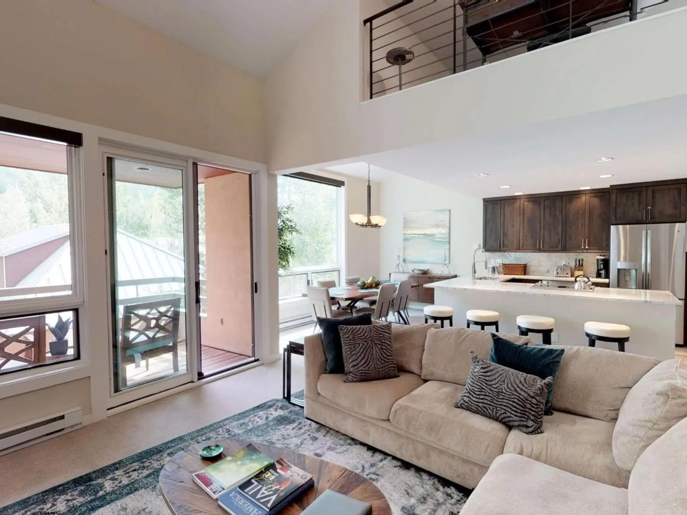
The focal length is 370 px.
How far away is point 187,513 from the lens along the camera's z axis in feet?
5.02

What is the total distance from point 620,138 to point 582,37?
1.06 meters

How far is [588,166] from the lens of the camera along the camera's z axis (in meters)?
4.30

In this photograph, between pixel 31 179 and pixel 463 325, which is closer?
pixel 31 179

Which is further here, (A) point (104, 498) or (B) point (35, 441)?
(B) point (35, 441)

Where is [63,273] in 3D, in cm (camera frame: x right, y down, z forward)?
(-237, 14, 330)

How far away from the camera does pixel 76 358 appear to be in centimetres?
326

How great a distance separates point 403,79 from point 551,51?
7.98 feet

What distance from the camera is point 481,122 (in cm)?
298

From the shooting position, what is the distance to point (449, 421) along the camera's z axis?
7.27 feet

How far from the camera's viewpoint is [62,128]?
3081 millimetres

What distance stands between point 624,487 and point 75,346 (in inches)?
154

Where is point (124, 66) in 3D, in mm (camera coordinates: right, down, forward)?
(-1947, -1715, 3446)

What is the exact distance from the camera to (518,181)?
17.7 ft

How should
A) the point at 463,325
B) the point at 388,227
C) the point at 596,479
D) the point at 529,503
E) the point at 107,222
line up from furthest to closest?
the point at 388,227, the point at 463,325, the point at 107,222, the point at 596,479, the point at 529,503

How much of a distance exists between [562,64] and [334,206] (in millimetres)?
5678

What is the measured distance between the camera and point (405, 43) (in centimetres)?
493

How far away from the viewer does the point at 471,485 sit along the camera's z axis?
214cm

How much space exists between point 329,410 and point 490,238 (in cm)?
546

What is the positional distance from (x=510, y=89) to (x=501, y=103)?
12 cm

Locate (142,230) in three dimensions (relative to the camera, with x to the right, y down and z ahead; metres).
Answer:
(-1.95, -0.27, 3.76)

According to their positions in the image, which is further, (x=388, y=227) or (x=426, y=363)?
(x=388, y=227)

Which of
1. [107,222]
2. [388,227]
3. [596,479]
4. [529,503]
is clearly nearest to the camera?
[529,503]
